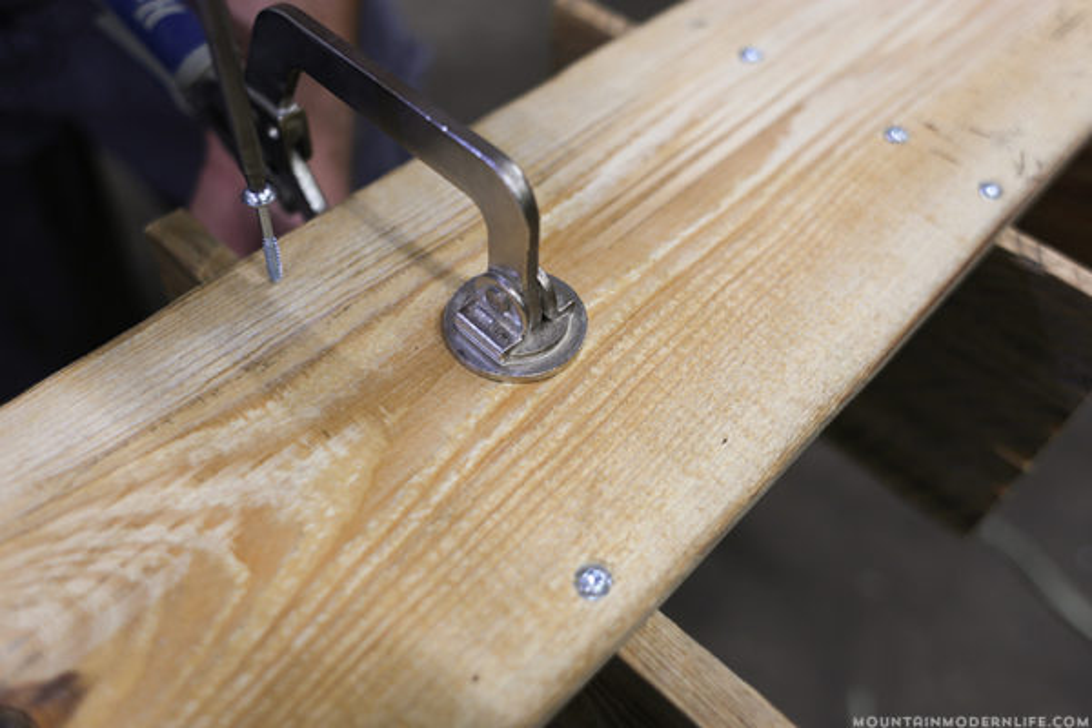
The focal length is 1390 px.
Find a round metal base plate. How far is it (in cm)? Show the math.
Position in the image: (514, 359)
Opposite edges: (446, 343), (583, 337)
Size in pixels = √((583 - 446)² + (343 - 337)²) = 137 px
Actual size ≈ 3.7 cm
Depth = focal length · actual size / size in pixels = 1390 · 3.7 / 137 = 37.5 cm
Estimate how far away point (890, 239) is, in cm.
42.4
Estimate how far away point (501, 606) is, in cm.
33.7
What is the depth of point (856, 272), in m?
0.41
